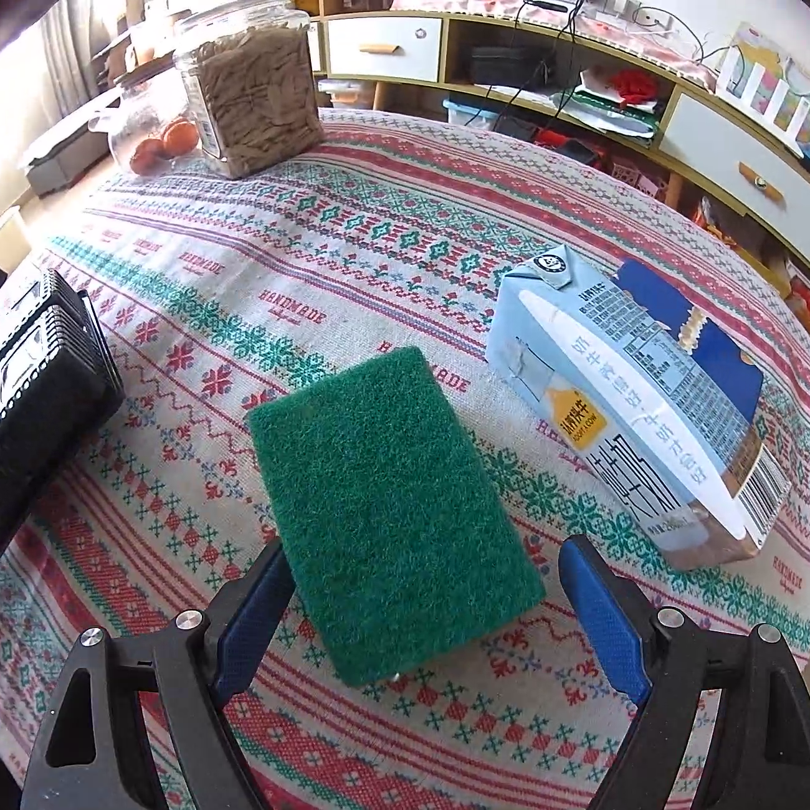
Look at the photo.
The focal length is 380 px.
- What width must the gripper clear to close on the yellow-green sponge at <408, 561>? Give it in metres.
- 0.055 m wide.
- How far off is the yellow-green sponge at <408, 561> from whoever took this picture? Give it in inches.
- Its depth is about 3.5 in.
